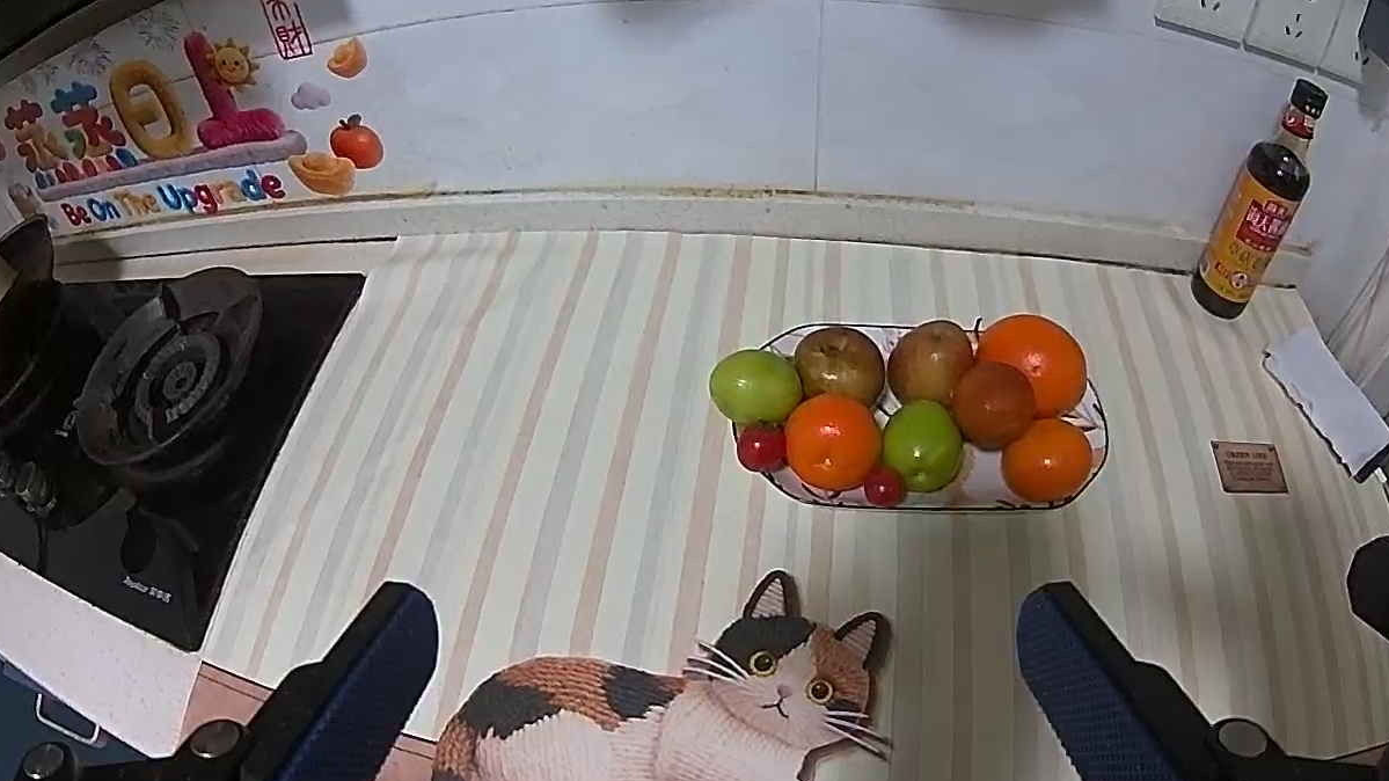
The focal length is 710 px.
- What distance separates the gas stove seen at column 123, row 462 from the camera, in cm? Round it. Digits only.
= 47
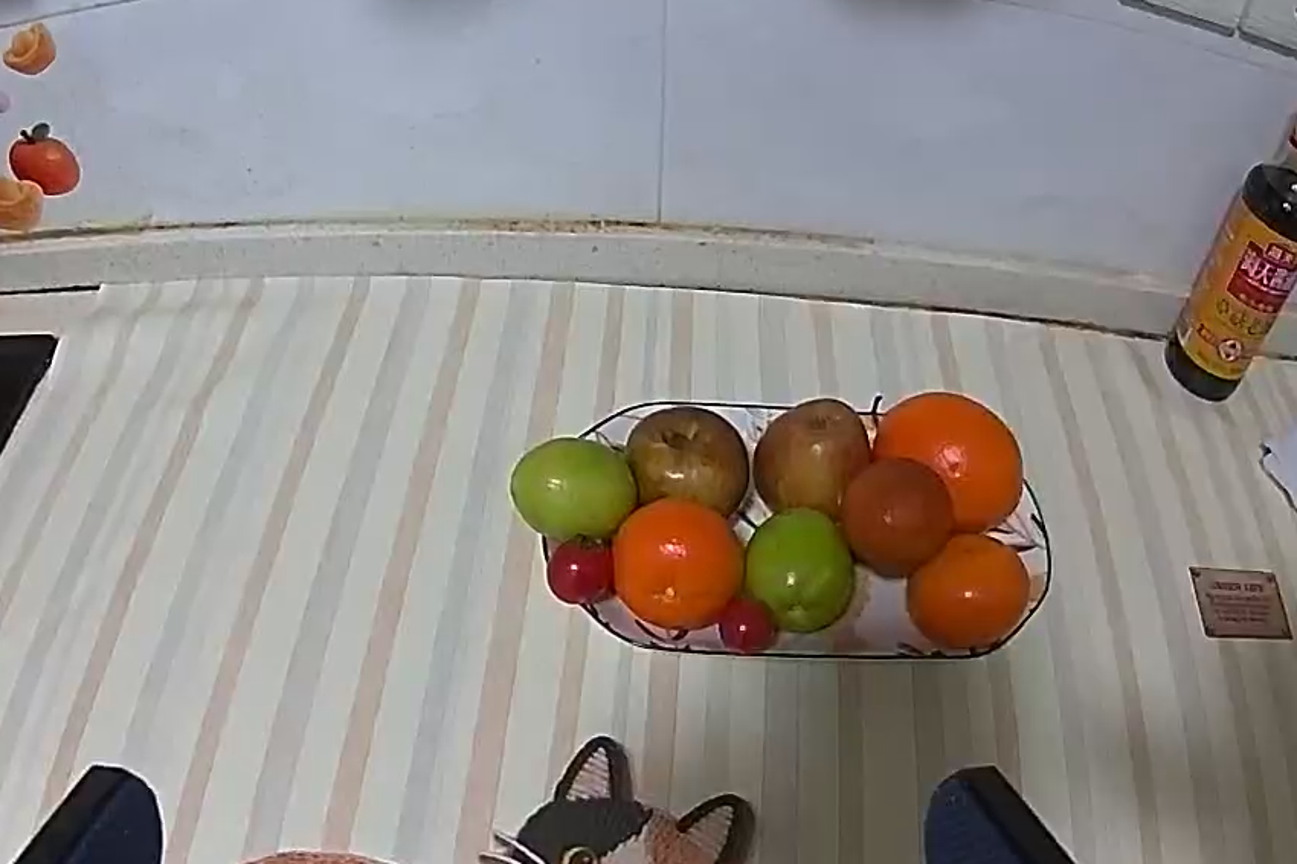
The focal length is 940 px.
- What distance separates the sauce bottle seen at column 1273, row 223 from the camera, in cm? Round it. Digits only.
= 43
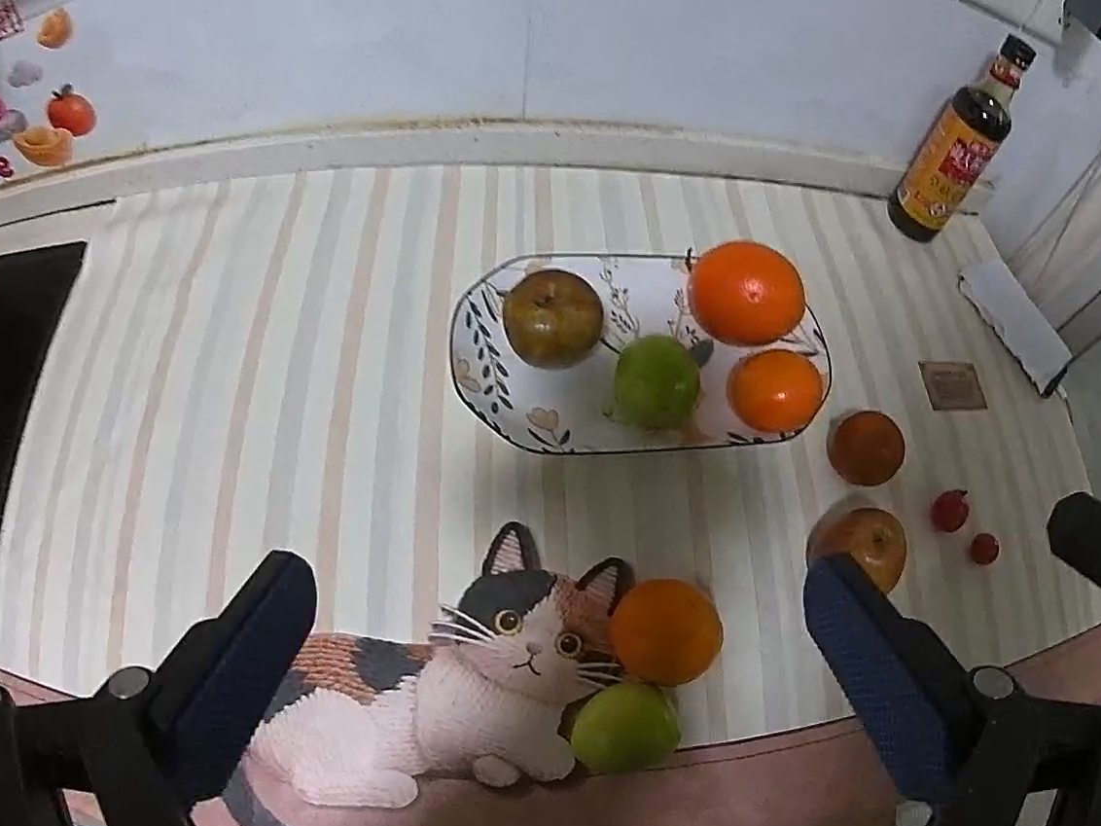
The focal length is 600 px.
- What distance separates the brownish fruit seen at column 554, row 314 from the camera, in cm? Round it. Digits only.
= 37
